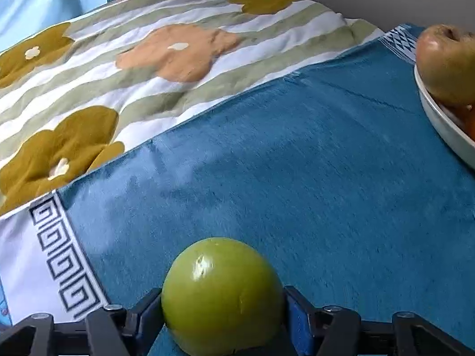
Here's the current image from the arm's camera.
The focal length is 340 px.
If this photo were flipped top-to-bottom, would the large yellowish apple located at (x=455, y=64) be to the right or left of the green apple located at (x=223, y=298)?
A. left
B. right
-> B.
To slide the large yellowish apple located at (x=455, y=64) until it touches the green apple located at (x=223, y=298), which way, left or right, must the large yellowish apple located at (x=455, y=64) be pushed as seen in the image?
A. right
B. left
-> B.
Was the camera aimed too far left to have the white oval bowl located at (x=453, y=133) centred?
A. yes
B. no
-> A.
